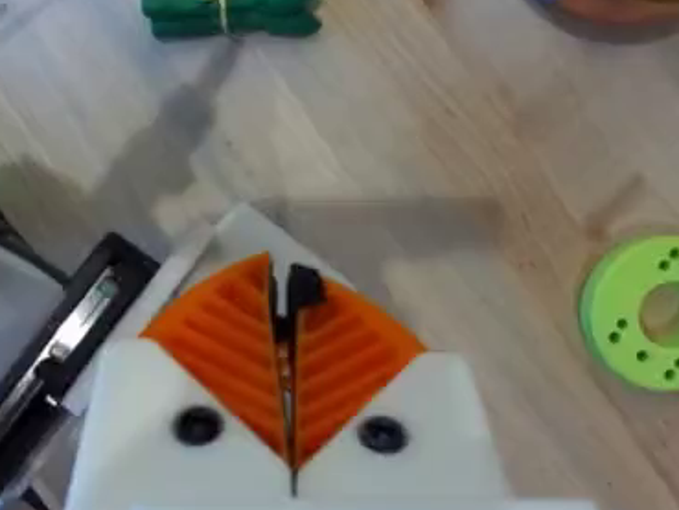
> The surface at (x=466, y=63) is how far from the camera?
0.395 m
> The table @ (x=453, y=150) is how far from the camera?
0.398 m
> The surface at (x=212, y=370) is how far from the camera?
0.157 m
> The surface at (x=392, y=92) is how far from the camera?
0.393 m
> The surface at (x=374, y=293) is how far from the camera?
0.400 m
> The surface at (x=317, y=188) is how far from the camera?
0.393 m
